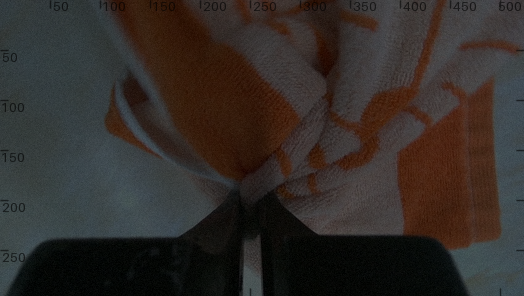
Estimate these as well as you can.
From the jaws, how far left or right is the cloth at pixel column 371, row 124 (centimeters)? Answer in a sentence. For the fingers to line up with the cloth at pixel column 371, row 124, the hand should shift 5.5 cm right.
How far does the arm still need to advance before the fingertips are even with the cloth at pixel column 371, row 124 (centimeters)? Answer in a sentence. Along where the gripper points, the separation between its tips and the cloth at pixel column 371, row 124 is 0.9 cm.
